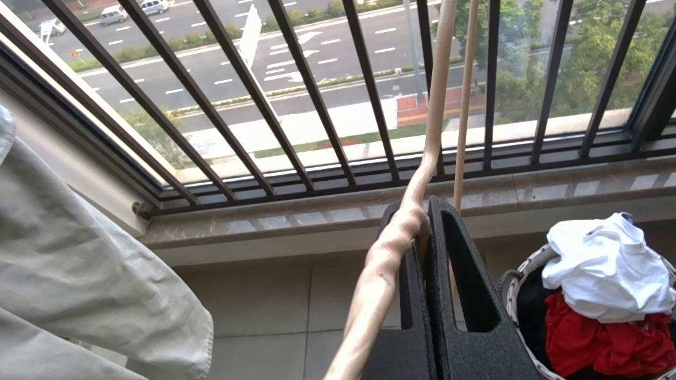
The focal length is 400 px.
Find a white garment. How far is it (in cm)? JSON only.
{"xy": [609, 272], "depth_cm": 83.0}
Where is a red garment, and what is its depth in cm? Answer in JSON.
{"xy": [628, 349], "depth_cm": 82.6}
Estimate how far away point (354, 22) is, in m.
0.77
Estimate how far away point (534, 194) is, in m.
1.18
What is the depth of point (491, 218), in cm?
125.0
